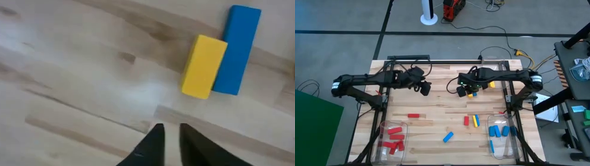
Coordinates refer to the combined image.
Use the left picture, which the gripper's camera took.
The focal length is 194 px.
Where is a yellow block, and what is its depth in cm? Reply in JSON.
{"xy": [204, 65], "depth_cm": 19.4}
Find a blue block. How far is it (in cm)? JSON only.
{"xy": [237, 49], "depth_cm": 20.1}
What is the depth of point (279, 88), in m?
0.224
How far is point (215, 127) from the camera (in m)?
0.241
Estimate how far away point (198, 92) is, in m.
0.201
